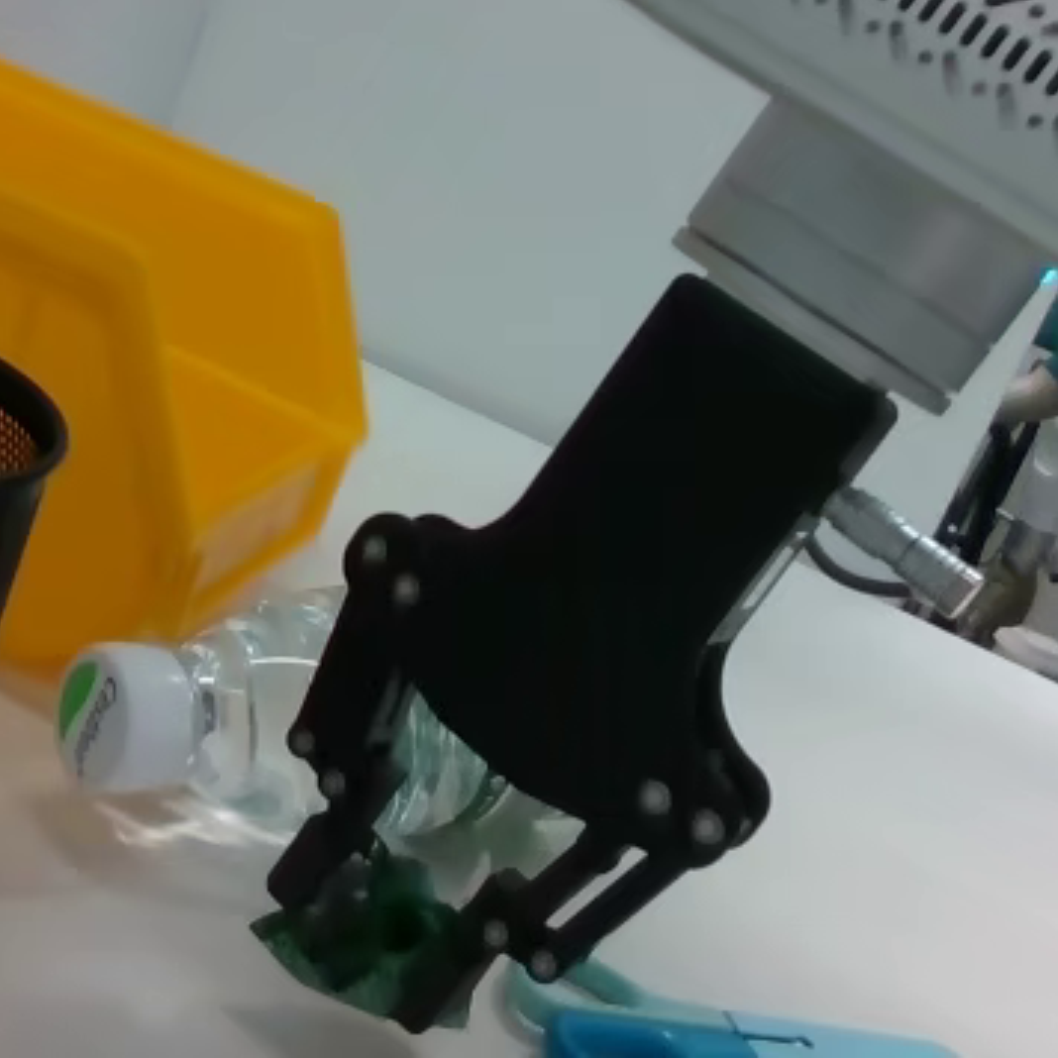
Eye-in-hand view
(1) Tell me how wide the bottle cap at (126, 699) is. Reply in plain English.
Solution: Something like 3.0 cm.
